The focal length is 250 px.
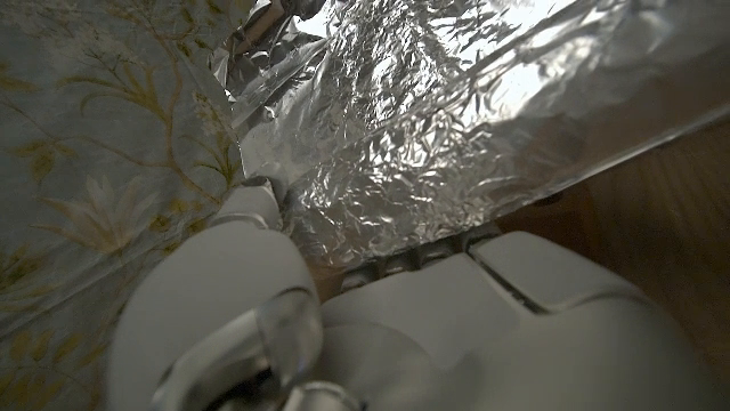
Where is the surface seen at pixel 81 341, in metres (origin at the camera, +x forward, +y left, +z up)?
(0.319, 0.348, -0.149)

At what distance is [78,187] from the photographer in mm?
334

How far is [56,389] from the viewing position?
0.985 feet

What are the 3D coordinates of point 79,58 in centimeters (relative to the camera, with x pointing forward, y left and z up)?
(36.5, 40.1, 20.1)

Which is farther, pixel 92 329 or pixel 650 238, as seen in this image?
pixel 92 329

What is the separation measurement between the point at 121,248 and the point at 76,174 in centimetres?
10.3

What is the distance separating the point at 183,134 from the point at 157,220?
15.3 centimetres

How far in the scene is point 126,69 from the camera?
16.09 inches

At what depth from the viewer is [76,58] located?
0.363 metres

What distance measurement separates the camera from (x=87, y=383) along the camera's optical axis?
31.9cm

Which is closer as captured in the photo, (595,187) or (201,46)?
(595,187)

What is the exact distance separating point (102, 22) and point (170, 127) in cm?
16.4

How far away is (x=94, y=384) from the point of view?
0.324 m

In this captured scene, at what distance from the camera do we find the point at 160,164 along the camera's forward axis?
1.359 feet

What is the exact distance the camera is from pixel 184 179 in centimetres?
44.0

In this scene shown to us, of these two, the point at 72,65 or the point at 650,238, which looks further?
the point at 72,65

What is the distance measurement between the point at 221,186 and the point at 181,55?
0.812 ft
